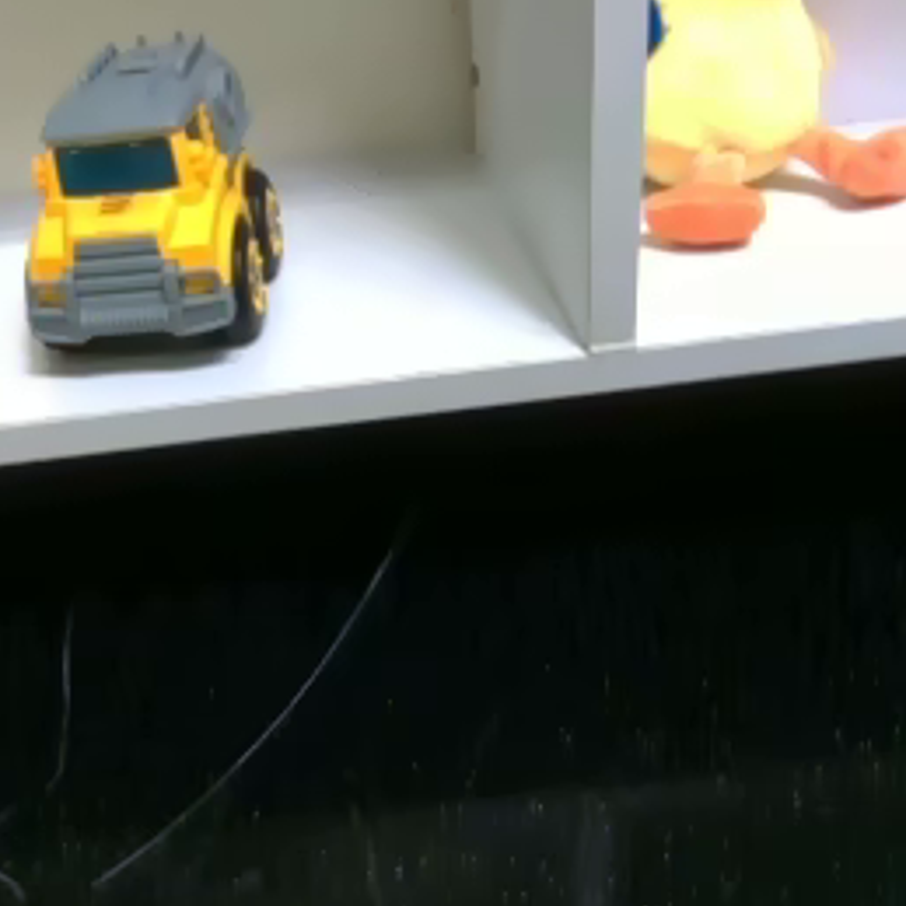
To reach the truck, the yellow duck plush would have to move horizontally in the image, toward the left.
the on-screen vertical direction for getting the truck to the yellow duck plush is up
